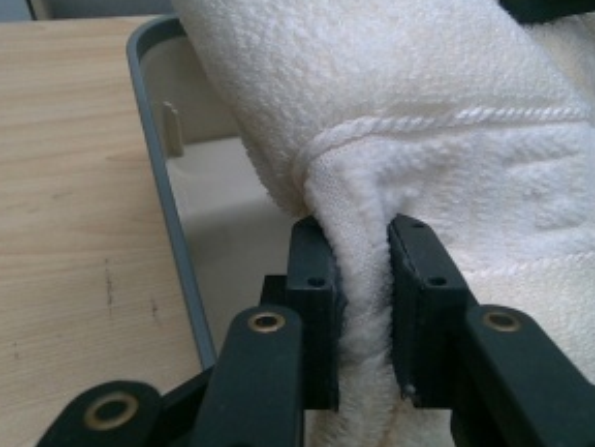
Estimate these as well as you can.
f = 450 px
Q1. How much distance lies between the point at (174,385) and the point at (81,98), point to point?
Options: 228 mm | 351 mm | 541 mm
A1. 228 mm

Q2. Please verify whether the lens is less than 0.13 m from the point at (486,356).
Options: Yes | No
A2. Yes

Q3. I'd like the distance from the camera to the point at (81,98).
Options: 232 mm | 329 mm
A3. 329 mm

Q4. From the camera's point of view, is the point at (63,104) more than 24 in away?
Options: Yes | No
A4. No

